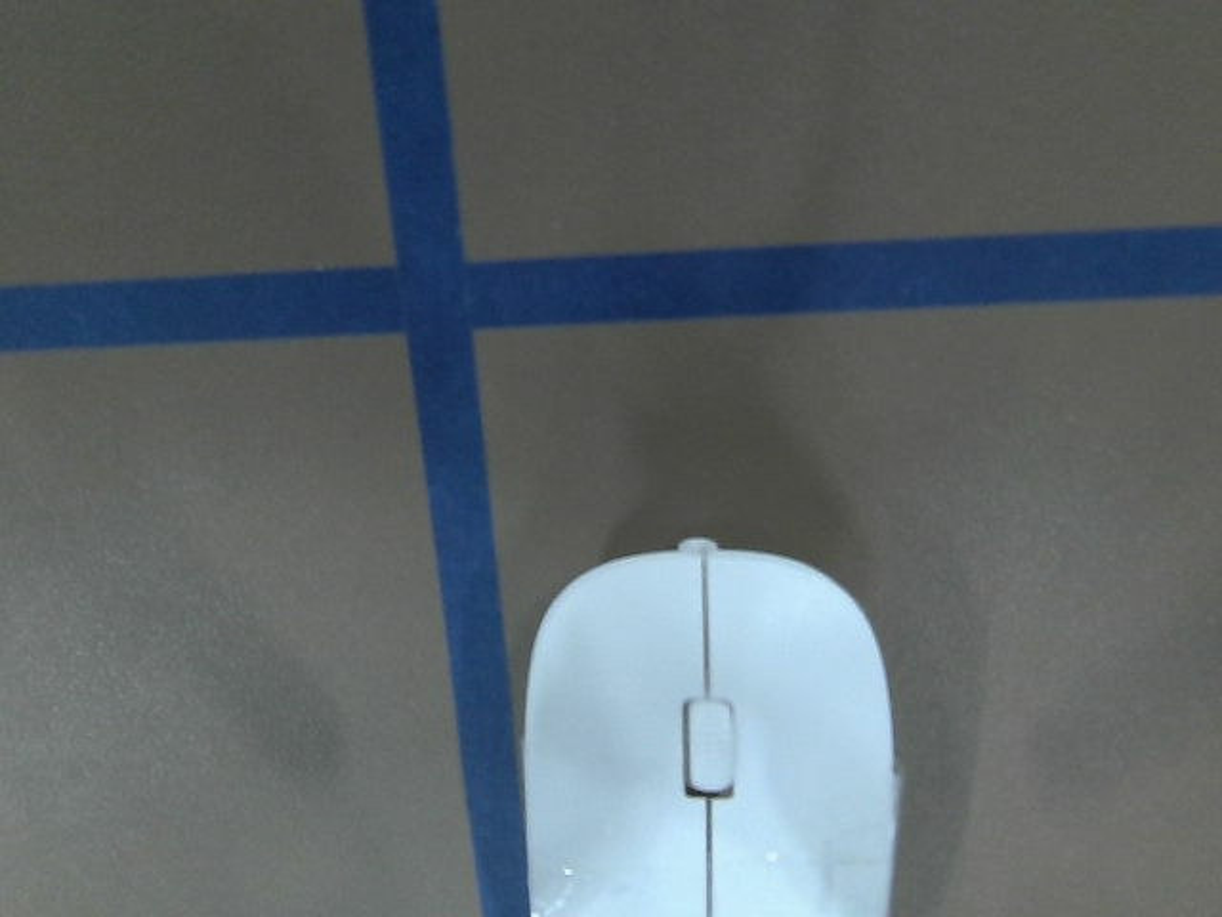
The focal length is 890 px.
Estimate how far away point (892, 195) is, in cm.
12.6
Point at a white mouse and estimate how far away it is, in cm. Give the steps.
Location: (711, 755)
Opposite edges: (526, 727), (890, 727)
Apparent size = 890 - 526 = 364 px
Physical size ≈ 5.5 cm
Depth = focal length × physical size / apparent size = 890 × 5.5 / 364 = 13.4 cm
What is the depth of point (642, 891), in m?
0.135
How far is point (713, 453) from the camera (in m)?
0.140
